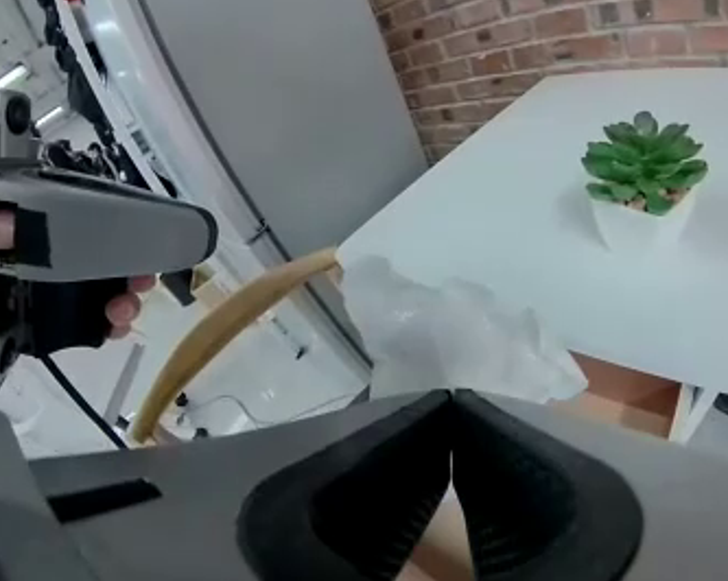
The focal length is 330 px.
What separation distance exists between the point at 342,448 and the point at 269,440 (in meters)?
0.017

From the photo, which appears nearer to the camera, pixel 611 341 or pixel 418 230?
pixel 611 341

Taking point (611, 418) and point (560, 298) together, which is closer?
point (560, 298)

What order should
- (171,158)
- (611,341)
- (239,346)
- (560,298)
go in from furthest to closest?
1. (239,346)
2. (171,158)
3. (560,298)
4. (611,341)

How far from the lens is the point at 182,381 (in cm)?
45.4

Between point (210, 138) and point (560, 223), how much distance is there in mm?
609

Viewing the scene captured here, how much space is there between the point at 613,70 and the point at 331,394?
1.247 meters

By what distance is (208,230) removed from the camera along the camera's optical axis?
0.472 ft

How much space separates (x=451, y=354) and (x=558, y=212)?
188 mm

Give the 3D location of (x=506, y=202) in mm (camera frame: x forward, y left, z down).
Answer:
(276, -130, -81)

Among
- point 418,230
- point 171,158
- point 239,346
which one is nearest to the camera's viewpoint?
point 418,230

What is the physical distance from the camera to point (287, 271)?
49.4cm

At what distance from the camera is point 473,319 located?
0.119 m

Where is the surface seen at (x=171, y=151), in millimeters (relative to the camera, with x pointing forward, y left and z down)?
(625, 407, -263)

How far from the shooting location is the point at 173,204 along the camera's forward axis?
0.132 meters

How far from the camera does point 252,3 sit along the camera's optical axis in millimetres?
512

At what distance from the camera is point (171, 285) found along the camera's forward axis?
6.857ft

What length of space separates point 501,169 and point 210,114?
1.750 ft

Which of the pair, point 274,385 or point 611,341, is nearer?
point 611,341

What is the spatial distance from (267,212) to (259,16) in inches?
15.81

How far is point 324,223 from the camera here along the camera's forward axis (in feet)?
2.542

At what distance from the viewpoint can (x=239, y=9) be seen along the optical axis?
505 millimetres

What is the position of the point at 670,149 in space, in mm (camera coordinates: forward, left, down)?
(111, -154, -68)
